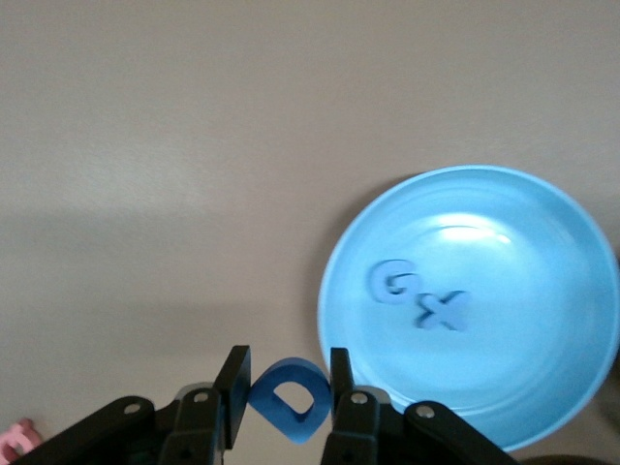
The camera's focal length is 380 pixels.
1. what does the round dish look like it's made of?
it looks like shiny plastic.
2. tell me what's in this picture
a black gripper is holding a blue piece with a hole in it next to a light blue plate with a blue g and x on it, and part of a pink object shows at the lower left on a plain greyish surface.
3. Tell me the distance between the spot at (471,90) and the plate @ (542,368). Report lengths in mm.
203
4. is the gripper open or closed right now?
it's closed around a blue piece with a hole in it, so the jaws aren't touching each other.
